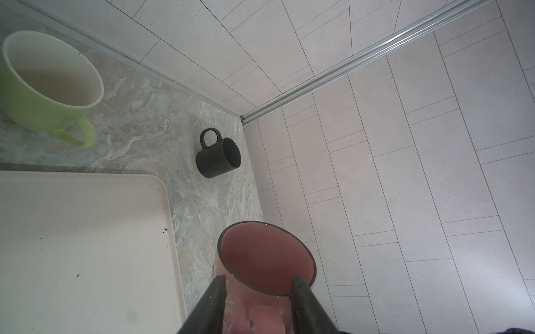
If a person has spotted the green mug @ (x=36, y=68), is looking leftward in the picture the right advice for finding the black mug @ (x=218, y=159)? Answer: No.
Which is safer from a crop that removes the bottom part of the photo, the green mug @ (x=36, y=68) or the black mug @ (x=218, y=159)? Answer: The green mug.
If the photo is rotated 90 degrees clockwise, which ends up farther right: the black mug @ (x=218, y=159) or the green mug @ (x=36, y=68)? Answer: The green mug.
